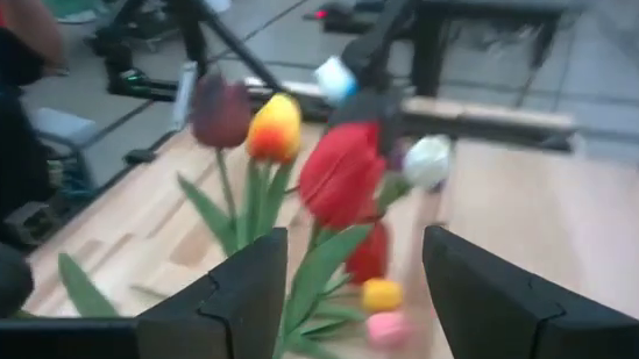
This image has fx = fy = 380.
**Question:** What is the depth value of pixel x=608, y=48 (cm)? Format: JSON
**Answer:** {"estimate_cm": 334.8}

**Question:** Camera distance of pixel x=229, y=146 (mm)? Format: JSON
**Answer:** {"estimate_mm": 230}

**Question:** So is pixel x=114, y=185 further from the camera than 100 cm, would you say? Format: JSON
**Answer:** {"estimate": false}

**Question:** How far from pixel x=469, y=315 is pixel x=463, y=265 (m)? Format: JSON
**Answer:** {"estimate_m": 0.011}

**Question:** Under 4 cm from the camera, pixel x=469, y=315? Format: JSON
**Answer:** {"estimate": false}

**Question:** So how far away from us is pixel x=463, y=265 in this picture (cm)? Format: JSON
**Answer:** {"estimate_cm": 8.2}

